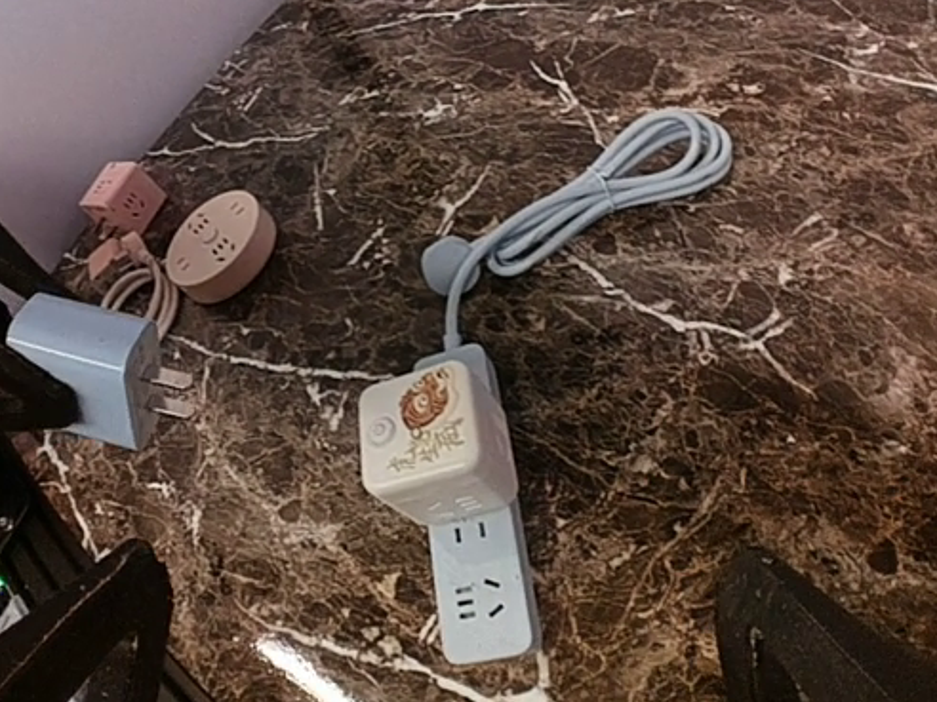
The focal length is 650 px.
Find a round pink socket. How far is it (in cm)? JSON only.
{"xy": [219, 242], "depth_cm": 51.6}
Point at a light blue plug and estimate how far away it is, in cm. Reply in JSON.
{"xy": [84, 366], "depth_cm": 16.5}
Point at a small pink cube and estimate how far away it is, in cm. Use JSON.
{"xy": [120, 195], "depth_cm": 60.2}
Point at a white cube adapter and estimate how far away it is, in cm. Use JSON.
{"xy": [437, 440], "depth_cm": 27.1}
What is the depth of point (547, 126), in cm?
49.1
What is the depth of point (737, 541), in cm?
27.1
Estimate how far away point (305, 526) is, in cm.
36.7
